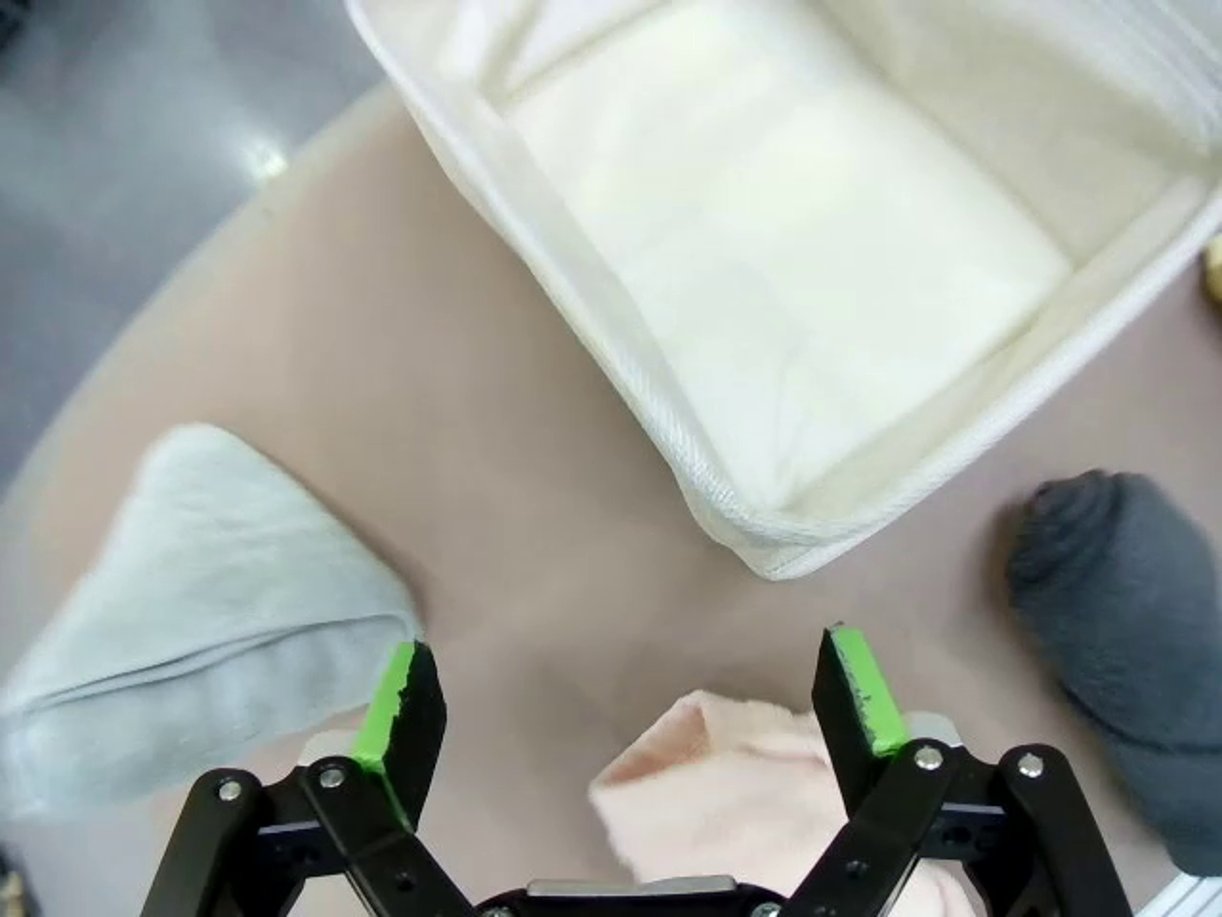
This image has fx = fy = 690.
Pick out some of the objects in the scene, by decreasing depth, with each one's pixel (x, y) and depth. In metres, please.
1. white fabric storage basket: [825, 255], 0.283 m
2. pink cloth: [747, 791], 0.200 m
3. light gray cloth: [224, 612], 0.198 m
4. dark gray cloth: [1116, 587], 0.187 m

